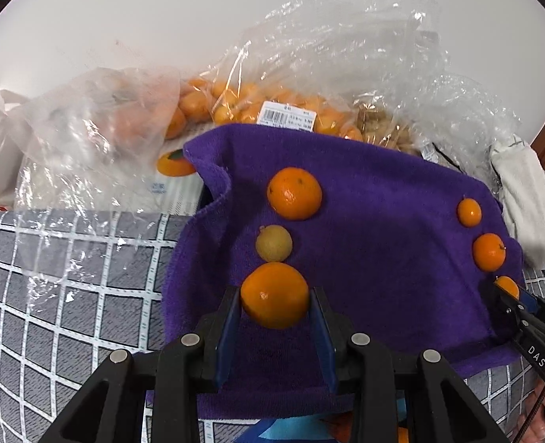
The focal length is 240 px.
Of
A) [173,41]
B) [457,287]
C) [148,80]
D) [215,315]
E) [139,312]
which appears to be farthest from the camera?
[173,41]

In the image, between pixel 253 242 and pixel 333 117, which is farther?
pixel 333 117

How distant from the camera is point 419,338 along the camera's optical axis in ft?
0.480

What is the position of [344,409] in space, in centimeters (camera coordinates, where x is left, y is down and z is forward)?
(-3.9, 10.0, 9.7)

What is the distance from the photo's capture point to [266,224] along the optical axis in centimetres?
18.4

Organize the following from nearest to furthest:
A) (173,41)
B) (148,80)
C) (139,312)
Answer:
(139,312) < (148,80) < (173,41)

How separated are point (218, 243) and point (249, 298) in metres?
0.059

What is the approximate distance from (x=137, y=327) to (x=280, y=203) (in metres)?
0.131

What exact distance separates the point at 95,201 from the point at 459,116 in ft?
1.497

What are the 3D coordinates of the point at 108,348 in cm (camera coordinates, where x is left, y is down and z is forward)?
(11.1, 8.4, 11.9)

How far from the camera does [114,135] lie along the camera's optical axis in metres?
0.168

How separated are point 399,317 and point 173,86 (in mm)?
296

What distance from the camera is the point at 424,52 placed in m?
0.222

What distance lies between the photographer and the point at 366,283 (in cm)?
16.8

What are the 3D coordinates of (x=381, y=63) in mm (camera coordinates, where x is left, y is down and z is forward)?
(-135, -199, 234)

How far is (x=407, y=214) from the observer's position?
0.213 meters

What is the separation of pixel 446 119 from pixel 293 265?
0.307 m

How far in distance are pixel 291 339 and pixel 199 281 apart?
0.222 ft

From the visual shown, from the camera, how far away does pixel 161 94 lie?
0.662 ft

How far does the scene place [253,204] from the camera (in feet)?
0.628

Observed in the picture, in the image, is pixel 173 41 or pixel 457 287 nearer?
pixel 457 287

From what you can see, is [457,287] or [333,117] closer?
[457,287]

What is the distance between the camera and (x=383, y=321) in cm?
15.3
